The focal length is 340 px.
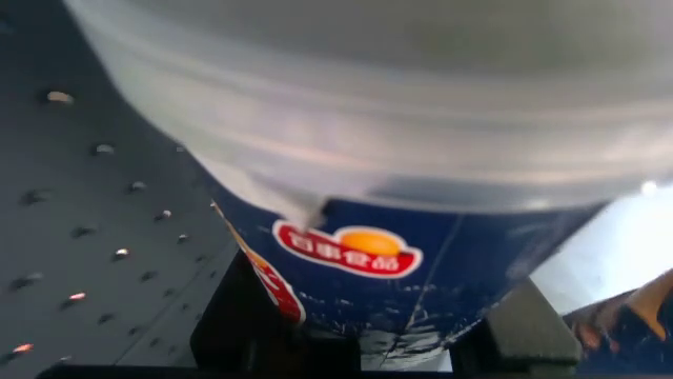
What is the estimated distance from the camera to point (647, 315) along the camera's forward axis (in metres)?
0.177

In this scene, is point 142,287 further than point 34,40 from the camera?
Yes

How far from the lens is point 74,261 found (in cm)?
13.3

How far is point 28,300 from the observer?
0.124 m

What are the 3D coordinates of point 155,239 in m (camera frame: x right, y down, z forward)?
(-0.088, 0.022, 0.165)

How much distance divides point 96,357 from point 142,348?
0.030m

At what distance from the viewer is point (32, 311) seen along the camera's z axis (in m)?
0.128

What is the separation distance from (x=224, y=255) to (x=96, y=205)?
0.102 meters

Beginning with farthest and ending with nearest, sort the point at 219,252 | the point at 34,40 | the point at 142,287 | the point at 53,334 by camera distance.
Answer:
the point at 219,252, the point at 142,287, the point at 53,334, the point at 34,40

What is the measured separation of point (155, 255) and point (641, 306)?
25.4 cm

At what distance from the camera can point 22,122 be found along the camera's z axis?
9.8cm

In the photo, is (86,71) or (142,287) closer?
(86,71)

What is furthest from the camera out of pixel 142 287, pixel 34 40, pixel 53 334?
pixel 142 287

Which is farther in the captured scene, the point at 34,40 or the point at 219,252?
the point at 219,252

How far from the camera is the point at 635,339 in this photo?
18.0cm

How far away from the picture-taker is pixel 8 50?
0.087 meters

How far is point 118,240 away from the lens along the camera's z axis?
0.147 meters

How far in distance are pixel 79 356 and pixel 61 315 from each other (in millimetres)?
33

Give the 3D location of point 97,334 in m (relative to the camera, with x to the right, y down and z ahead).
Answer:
(-0.114, 0.067, 0.161)

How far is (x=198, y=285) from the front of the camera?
214 millimetres

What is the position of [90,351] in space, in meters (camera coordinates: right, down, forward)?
(-0.118, 0.075, 0.162)

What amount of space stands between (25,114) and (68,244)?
5.3 centimetres

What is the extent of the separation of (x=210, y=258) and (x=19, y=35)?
0.486 ft
